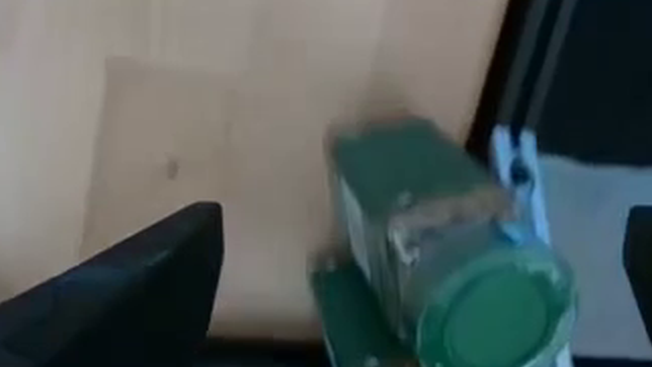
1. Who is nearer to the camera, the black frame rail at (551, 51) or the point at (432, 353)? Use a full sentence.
Comparing how far the black frame rail at (551, 51) and the point at (432, 353) are from the camera, the nearer is the point at (432, 353).
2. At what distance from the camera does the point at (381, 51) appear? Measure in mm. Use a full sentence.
The point at (381, 51) sits 243 mm from the camera.
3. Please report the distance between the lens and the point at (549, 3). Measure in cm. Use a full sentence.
The point at (549, 3) is at a depth of 23.9 cm.
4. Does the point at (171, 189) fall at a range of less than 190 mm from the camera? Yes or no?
no
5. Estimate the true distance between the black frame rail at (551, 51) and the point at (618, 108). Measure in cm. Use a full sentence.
Measured in 3D, the distance from the black frame rail at (551, 51) to the point at (618, 108) is 4.6 cm.
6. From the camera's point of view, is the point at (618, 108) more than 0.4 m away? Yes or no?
no
